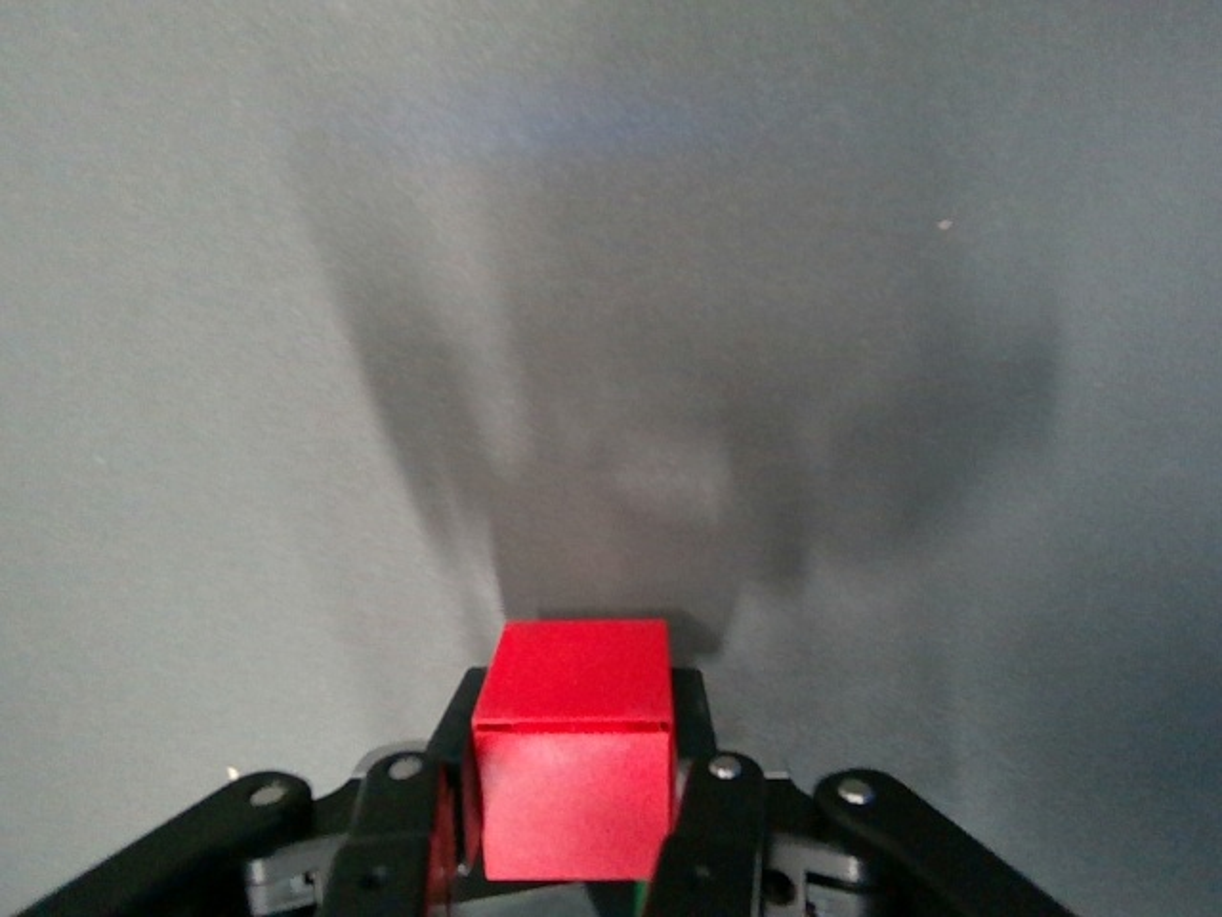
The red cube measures 0.034 metres across.
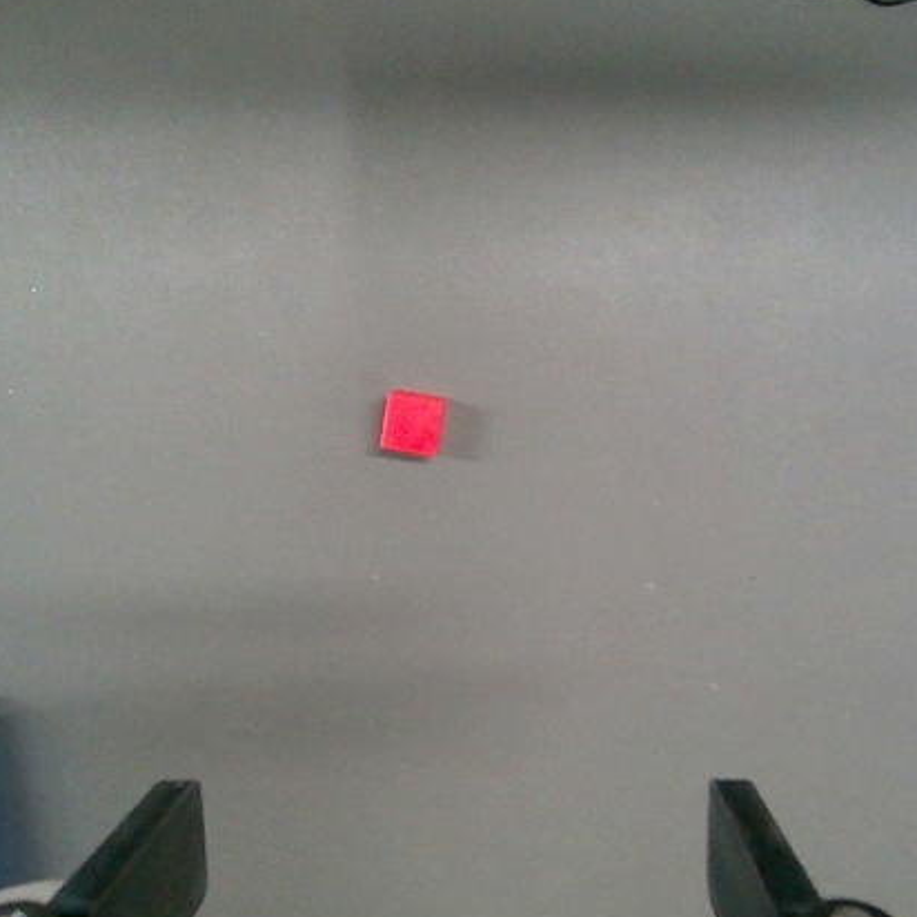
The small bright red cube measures 0.038 metres across.
